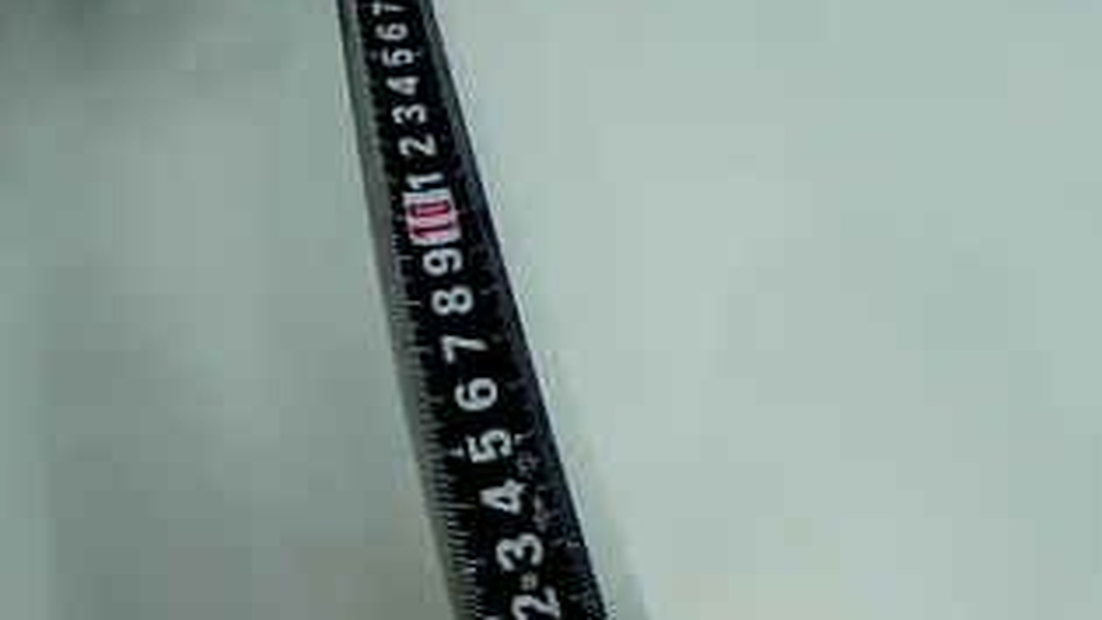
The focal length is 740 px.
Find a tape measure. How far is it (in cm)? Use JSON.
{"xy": [526, 590], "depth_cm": 11.9}
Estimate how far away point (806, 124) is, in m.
0.172
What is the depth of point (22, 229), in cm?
17.2
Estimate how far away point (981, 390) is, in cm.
14.5
